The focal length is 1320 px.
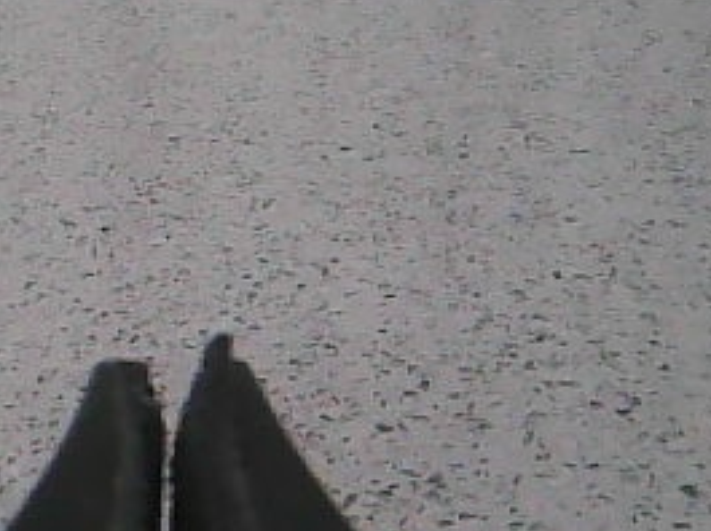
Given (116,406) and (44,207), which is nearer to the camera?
(116,406)

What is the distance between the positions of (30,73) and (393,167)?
0.14 m

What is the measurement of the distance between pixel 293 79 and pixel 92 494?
32.7cm

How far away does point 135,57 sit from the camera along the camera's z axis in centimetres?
42.7

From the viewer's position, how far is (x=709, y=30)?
1.422 feet

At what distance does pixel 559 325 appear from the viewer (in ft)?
0.96

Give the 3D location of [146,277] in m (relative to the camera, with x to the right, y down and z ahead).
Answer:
(-0.049, 0.003, 0.310)

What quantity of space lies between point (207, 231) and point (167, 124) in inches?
2.56

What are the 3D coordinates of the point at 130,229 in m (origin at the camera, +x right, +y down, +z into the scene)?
(-0.056, -0.008, 0.329)

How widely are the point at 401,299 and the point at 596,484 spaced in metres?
0.07

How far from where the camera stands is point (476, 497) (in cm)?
24.9

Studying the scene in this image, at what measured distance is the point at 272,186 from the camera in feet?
1.15

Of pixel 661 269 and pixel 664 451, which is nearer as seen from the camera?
pixel 664 451

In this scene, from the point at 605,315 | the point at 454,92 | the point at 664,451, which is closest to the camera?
the point at 664,451

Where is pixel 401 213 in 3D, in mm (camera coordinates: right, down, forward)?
(11, -13, 336)

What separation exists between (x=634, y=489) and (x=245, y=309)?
0.300ft

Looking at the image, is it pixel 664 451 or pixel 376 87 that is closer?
pixel 664 451

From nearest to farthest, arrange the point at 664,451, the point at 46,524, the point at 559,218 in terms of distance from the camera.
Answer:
the point at 46,524, the point at 664,451, the point at 559,218

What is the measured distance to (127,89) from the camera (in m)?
0.40

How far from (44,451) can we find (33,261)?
73 mm

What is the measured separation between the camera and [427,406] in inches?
10.61

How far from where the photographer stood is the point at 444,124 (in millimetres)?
379

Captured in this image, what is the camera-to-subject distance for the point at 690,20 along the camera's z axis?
1.446 ft
